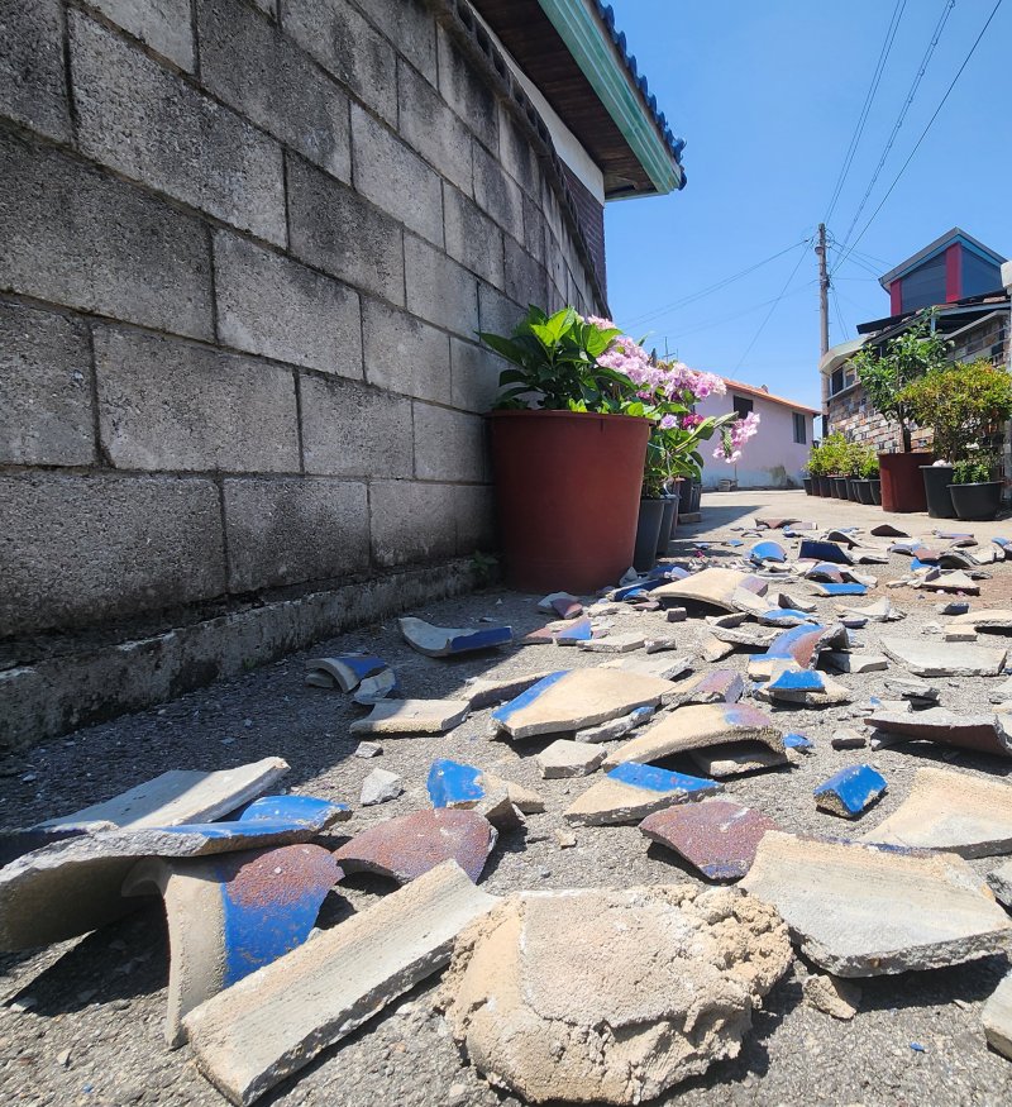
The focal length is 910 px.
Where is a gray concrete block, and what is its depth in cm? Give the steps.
Location: (172, 133)
Opposite edges: (71, 55), (283, 222)
Span in pixels = √((283 - 71)² + (222 - 55)²) = 270 px
Real span ≈ 40.0 cm
Depth = focal length · real span / span in pixels = 910 · 40.0 / 270 = 134.8 cm
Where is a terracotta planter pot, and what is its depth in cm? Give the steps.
Location: (567, 496)
Opposite edges: (562, 588), (571, 411)
Span in pixels = √((571 - 562)² + (588 - 411)²) = 177 px
Real span ≈ 41.4 cm
Depth = focal length · real span / span in pixels = 910 · 41.4 / 177 = 212.8 cm
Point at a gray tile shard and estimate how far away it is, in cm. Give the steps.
Location: (944, 657)
Opposite edges: (883, 650), (1003, 664)
Span in pixels = √((1003 - 883)² + (664 - 650)²) = 121 px
Real span ≈ 20.5 cm
Depth = focal length · real span / span in pixels = 910 · 20.5 / 121 = 154.2 cm
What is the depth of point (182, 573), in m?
1.374
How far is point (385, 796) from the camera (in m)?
1.179
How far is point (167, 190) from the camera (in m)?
1.345
